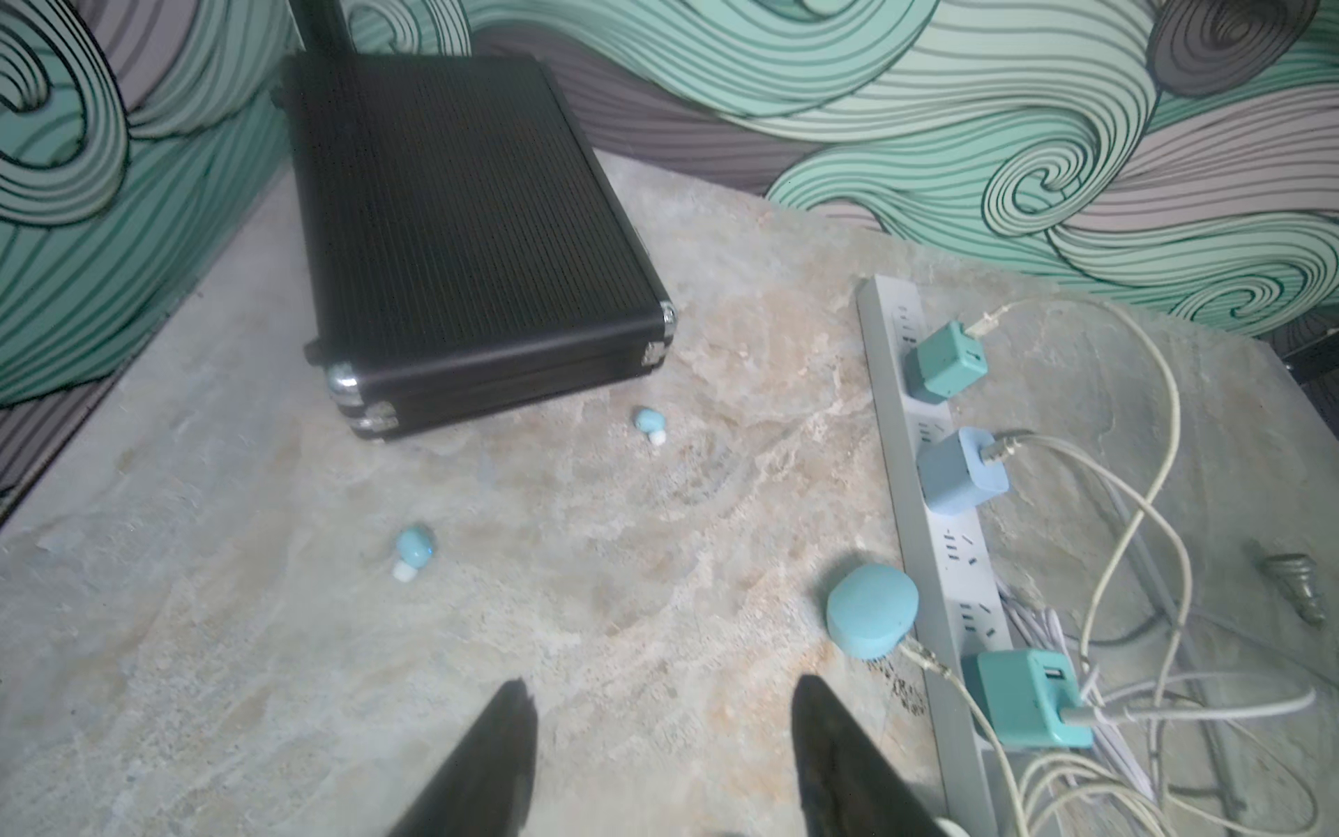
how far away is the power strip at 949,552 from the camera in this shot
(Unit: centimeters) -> Its depth is about 31.3 cm.
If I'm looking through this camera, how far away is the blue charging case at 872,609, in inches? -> 11.0 in from the camera.
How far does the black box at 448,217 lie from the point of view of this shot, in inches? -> Its depth is about 12.5 in.
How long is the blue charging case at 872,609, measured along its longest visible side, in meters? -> Probably 0.061 m.
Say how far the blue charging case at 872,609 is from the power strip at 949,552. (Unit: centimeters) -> They're about 7.8 cm apart.
